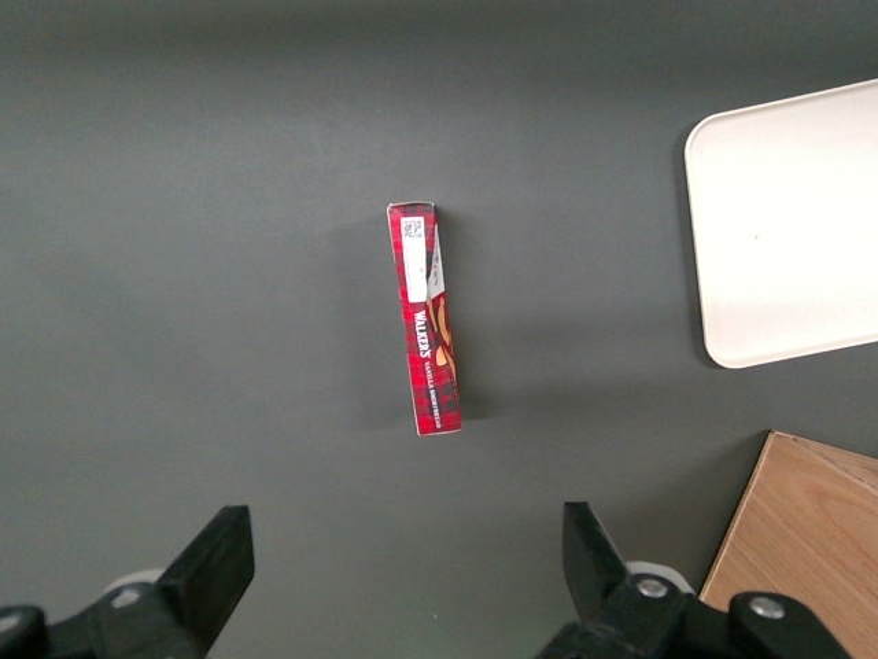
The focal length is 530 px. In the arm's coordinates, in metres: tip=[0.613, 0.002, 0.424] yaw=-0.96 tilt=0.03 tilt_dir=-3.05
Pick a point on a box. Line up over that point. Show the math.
Box: pixel (427, 317)
Going straight down, the gripper lands at: (432, 327)
Gap right in the picture ~ -0.005 m
Gap up in the picture ~ 0.008 m
Picture right, in the arm's axes = (cos(yaw), sin(yaw)) = (cos(-0.96), sin(-0.96)) = (0.574, -0.819)
Picture up, in the arm's axes = (-sin(yaw), cos(yaw)) = (0.819, 0.574)
Move = gap right * picture right + gap up * picture up = -0.005 * (0.574, -0.819) + 0.008 * (0.819, 0.574) = (0.004, 0.009) m
New position = tip + move = (0.613, 0.002) + (0.004, 0.009) = (0.617, 0.011) m
Distance to move = sqrt(0.004**2 + 0.009**2) = 0.010 m
Lined up before moving (within 0.02 m)? 0.010 < 0.02, so yes
